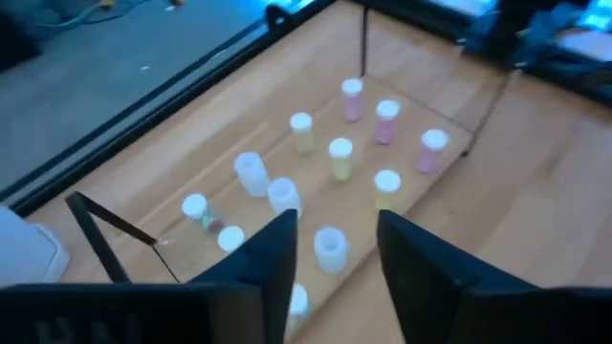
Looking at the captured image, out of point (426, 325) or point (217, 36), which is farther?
point (217, 36)

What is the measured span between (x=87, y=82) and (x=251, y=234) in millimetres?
2247

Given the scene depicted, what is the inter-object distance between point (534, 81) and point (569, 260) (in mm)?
313

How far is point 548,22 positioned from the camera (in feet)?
1.693

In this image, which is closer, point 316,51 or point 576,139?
point 576,139

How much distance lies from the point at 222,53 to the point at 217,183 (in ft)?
5.904

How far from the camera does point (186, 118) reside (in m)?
0.560

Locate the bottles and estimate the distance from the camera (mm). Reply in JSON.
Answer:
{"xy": [339, 158], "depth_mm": 357}

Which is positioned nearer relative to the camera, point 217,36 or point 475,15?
point 475,15

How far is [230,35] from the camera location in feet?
6.913

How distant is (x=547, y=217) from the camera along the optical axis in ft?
1.303

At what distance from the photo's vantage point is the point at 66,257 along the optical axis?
428mm

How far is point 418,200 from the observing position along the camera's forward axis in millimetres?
386

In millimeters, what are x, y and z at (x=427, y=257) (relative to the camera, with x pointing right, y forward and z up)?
(27, 70, -19)

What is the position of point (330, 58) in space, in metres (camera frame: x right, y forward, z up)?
(0.042, 0.607, 0.228)

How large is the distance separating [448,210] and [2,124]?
2566 millimetres

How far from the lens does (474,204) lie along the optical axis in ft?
1.366

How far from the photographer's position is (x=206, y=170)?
1.616 feet
